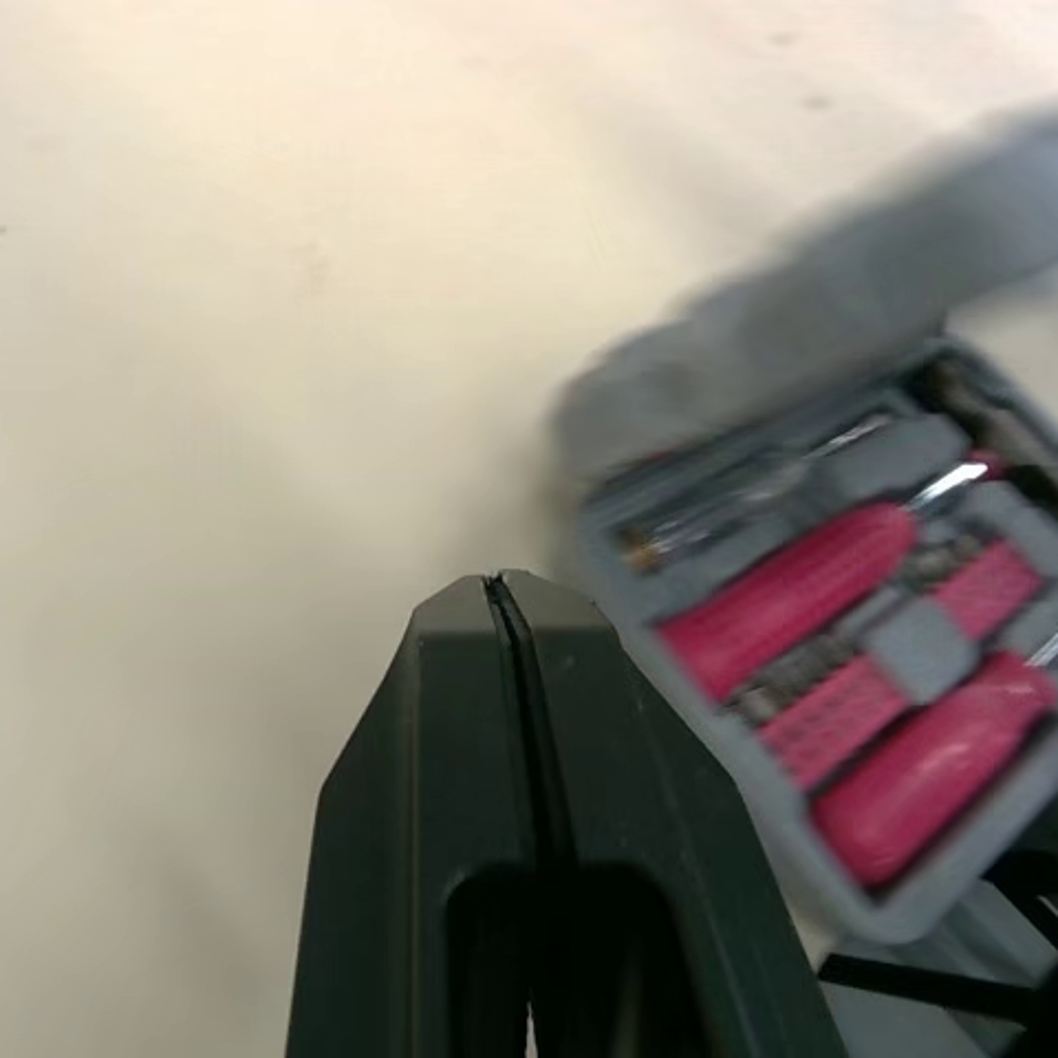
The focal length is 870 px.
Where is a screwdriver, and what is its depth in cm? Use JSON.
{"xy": [849, 556], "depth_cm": 23.2}
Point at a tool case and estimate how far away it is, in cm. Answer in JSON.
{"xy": [770, 435], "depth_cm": 24.8}
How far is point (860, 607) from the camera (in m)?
0.230
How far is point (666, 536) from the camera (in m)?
0.223
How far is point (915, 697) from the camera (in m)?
0.219
